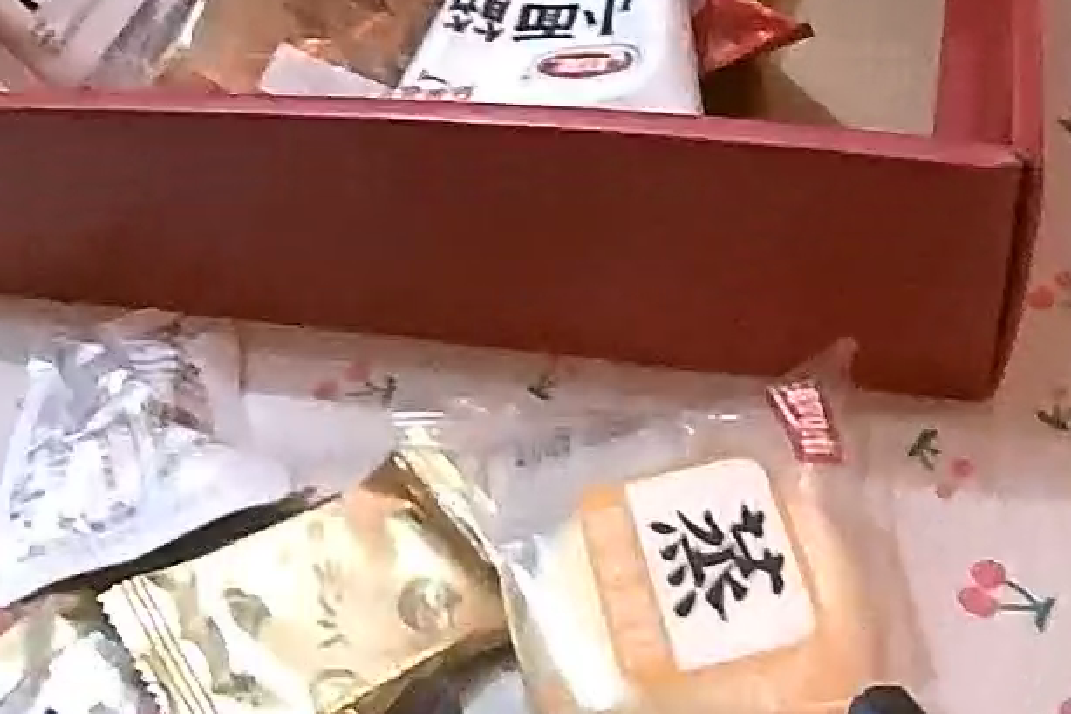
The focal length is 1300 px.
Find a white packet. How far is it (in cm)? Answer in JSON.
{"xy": [117, 458], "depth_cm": 25.0}
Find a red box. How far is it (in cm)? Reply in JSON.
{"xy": [466, 231], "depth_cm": 24.6}
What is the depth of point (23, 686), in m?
0.220
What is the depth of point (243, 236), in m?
0.263
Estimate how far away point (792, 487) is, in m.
0.210
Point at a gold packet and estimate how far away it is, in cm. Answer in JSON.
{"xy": [309, 615], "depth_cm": 23.2}
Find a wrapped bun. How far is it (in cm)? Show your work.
Position in the image: (710, 632)
Edges: (518, 663), (888, 591)
Size in pixels = √((888 − 518)² + (663 − 591)²) = 377 px
Actual size ≈ 6.0 cm
Depth = focal length × actual size ÷ size in pixels = 1300 × 6.0 ÷ 377 = 20.7 cm
